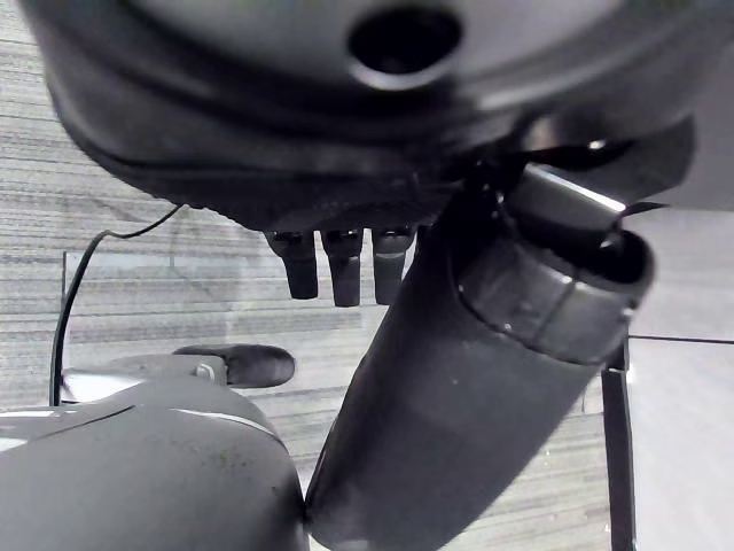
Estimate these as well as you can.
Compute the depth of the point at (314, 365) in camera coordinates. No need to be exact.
approximately 0.62 meters

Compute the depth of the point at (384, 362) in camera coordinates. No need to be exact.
approximately 0.06 meters

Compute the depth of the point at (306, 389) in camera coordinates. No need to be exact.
approximately 0.62 meters

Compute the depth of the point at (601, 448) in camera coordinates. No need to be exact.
approximately 0.90 meters

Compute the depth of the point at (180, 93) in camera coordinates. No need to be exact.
approximately 0.05 meters

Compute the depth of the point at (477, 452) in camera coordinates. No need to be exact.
approximately 0.06 meters

